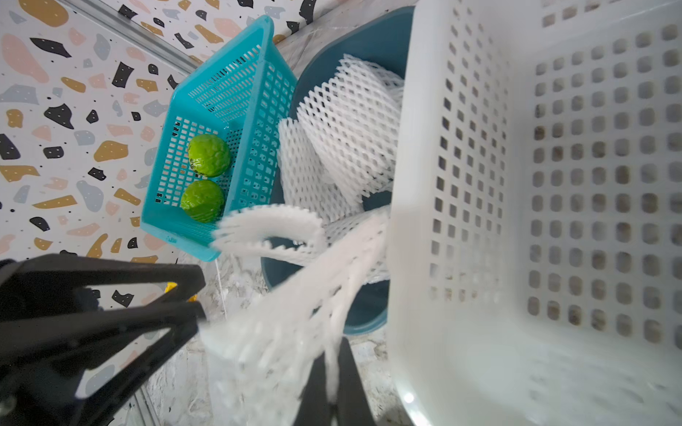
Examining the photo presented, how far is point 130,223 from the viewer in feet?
1.853

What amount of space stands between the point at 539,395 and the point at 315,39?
45.2cm

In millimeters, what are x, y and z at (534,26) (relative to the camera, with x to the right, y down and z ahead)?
(134, -122, 174)

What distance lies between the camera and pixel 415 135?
0.408 feet

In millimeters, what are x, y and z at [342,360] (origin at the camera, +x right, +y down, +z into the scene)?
(0, 44, 79)

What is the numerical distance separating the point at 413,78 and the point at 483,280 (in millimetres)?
115

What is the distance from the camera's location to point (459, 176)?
137 millimetres

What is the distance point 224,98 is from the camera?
1.417ft

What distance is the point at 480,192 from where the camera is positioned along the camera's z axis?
150 mm

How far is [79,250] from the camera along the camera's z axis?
50.8 cm

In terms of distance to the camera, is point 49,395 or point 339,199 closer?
point 49,395

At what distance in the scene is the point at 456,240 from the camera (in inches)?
5.23

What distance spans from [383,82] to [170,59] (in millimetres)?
619

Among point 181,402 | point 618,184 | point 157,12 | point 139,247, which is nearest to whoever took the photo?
point 618,184

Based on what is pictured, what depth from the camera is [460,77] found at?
0.140m

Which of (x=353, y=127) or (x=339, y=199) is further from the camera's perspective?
(x=339, y=199)

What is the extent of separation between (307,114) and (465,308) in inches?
7.35

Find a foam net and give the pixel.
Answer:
(291, 316)
